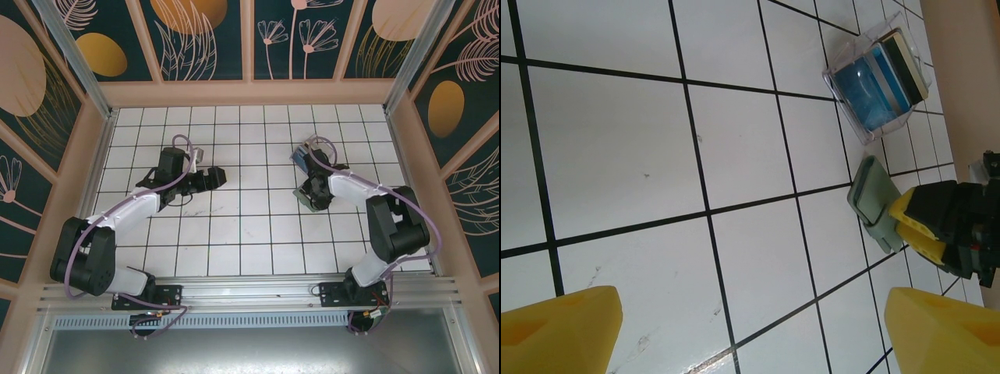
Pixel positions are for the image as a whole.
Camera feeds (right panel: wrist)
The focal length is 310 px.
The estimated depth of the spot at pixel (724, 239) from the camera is 0.232m.
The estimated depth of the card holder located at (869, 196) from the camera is 0.358m.
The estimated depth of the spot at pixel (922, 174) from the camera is 0.502m.
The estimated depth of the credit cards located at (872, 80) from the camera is 0.345m.
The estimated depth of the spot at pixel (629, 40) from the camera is 0.207m.
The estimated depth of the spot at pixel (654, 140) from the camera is 0.208m.
